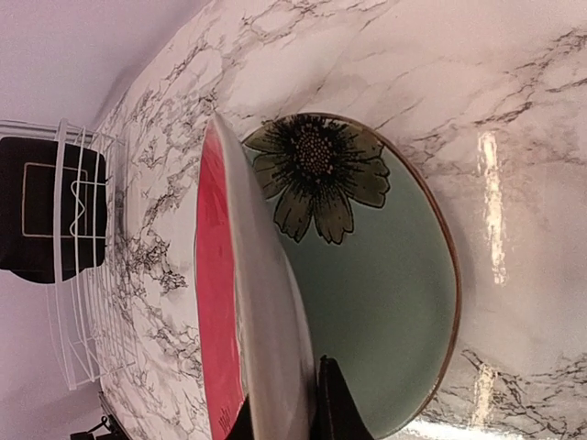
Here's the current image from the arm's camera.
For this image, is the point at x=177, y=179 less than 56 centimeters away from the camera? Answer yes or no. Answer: Yes
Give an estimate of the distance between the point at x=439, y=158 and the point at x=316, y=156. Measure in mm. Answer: 65 millimeters
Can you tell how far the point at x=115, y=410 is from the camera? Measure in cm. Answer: 58.0 centimeters
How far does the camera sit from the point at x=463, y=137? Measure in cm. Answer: 13.0 centimeters
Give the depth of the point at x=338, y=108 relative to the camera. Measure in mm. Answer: 181 millimeters
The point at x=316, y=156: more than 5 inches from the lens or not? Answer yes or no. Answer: Yes
